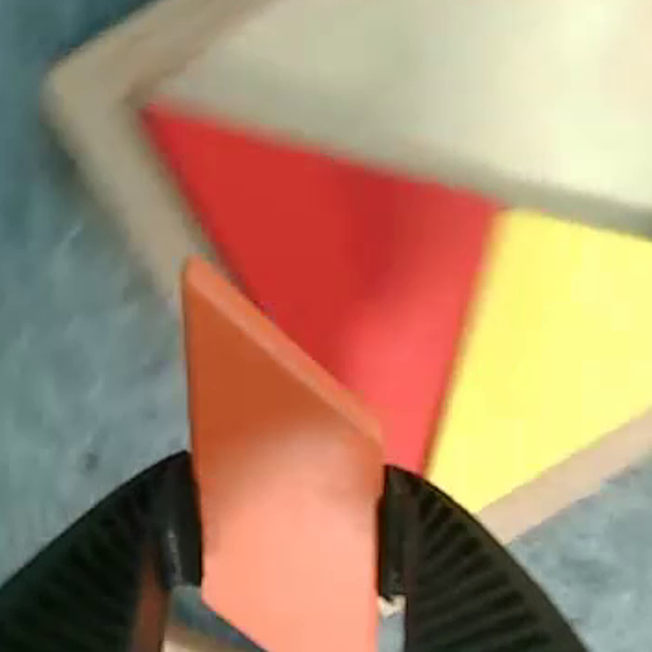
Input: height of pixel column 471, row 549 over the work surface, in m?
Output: 0.062m
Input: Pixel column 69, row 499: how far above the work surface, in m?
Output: 0.000m
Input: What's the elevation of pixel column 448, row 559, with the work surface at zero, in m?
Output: 0.064m
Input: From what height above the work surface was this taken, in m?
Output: 0.160m
